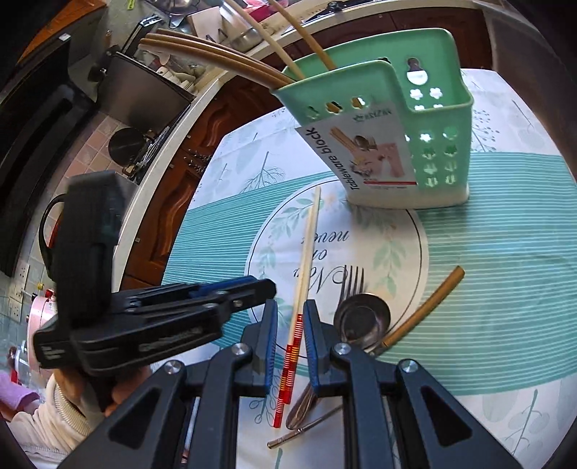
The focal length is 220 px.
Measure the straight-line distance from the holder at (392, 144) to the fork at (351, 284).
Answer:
Approx. 12.3 cm
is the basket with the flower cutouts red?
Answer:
no, it's green
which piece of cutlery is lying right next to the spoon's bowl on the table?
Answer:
a fork
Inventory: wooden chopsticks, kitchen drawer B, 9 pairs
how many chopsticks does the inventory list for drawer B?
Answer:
9 pairs
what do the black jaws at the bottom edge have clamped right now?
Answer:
nothing, they're open
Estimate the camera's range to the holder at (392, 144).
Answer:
Approx. 12.6 cm
